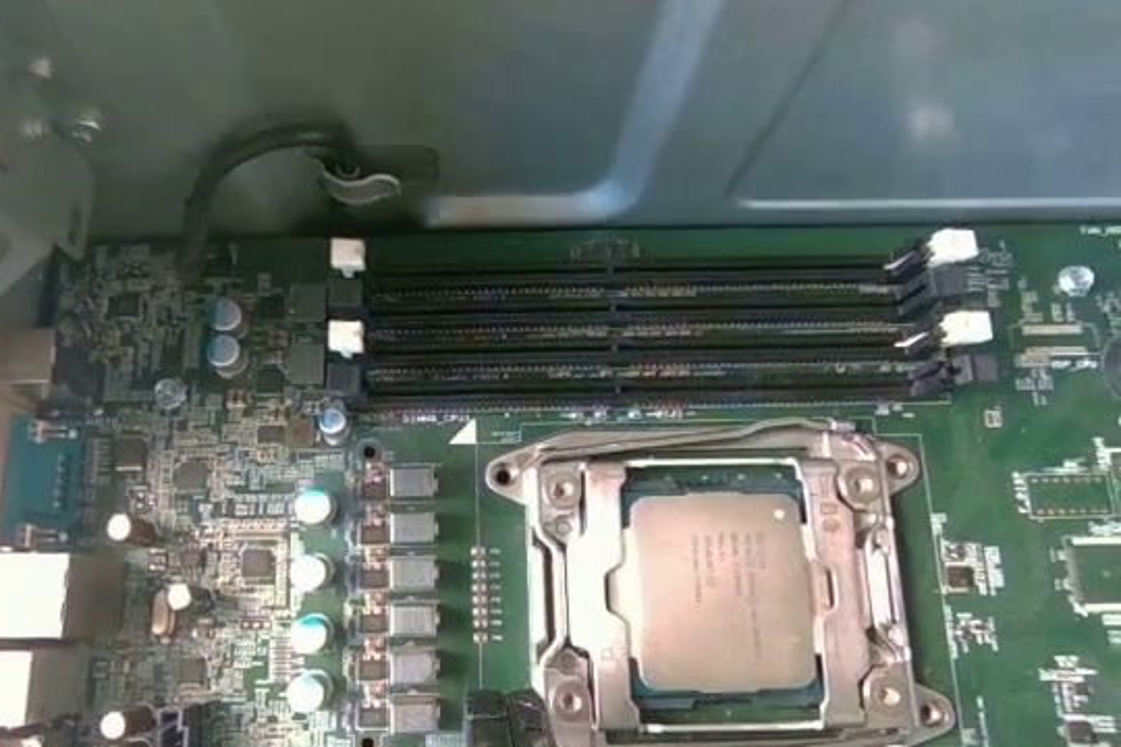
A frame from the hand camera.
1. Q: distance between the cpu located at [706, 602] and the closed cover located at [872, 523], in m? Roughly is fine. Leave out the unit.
0.04
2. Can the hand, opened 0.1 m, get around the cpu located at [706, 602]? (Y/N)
Y
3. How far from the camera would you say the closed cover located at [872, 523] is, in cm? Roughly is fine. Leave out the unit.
19
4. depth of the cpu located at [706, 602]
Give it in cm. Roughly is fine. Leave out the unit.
18
